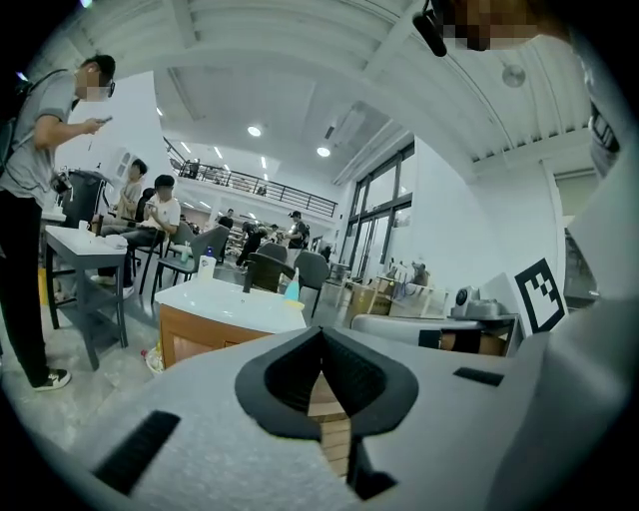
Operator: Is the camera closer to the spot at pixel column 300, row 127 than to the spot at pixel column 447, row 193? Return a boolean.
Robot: false
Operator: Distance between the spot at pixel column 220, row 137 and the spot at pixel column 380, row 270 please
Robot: Straight line: 8.23 metres.
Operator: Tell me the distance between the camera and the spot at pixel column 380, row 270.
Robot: I'd estimate 2.38 metres.
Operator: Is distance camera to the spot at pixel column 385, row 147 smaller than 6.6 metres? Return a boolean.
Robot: true
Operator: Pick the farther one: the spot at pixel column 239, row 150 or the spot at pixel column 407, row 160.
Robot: The spot at pixel column 239, row 150 sits farther back.
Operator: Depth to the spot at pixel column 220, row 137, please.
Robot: Depth: 5.08 metres.
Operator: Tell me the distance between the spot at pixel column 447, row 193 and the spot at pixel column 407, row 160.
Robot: Just about 2.30 metres.
